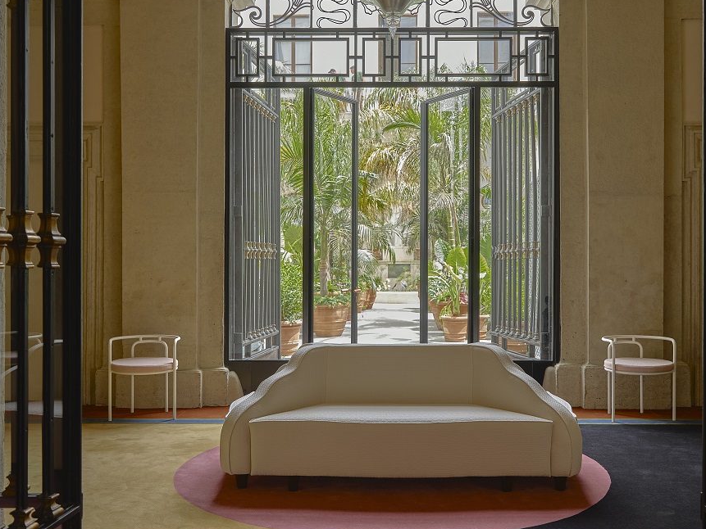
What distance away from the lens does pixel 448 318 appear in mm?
10357

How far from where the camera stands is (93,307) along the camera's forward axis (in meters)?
7.01

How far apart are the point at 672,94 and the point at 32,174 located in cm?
527

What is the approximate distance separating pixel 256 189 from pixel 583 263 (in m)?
2.90

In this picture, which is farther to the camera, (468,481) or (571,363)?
(571,363)

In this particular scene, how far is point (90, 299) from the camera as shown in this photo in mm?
7025

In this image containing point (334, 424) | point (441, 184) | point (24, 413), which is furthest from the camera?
point (441, 184)

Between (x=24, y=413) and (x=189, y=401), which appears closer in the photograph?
(x=24, y=413)

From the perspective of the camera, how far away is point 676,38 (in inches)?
263

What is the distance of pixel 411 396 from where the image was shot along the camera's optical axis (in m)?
4.82

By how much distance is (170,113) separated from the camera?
6796 millimetres

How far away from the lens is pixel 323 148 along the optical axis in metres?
12.5

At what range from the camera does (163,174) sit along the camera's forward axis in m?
6.80

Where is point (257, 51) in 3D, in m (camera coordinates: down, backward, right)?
(-1.83, -7.02, -0.81)

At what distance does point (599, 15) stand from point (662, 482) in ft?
12.8

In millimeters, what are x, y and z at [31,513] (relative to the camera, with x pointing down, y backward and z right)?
(644, -2188, -830)

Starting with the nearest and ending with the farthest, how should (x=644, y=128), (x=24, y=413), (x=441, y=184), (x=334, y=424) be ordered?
1. (x=24, y=413)
2. (x=334, y=424)
3. (x=644, y=128)
4. (x=441, y=184)

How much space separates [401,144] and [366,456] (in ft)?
34.8

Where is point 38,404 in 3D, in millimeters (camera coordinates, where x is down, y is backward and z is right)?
(991, -5946, -2220)

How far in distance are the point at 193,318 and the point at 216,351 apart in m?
0.33

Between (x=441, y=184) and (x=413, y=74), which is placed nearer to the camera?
(x=413, y=74)

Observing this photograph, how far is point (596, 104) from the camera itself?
660cm

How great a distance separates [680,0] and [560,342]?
9.95 ft
